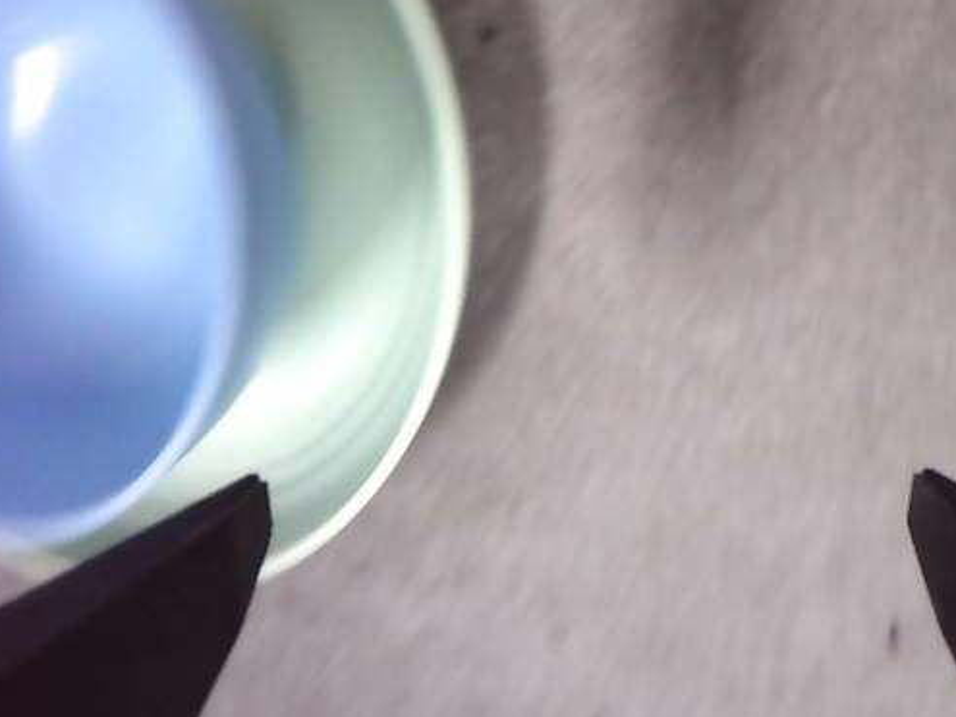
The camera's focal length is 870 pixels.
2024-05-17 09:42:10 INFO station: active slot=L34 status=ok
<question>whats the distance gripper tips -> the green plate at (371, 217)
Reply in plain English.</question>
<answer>From the end effector fingertips to the green plate at (371, 217) it is 4.7 inches.</answer>
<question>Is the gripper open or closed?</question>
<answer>The gripper is open.</answer>
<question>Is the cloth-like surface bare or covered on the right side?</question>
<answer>Mostly bare</answer>
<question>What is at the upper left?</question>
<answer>It is a round, shiny blue dish sitting in a larger pale green one.</answer>
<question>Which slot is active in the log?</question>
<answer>L34</answer>
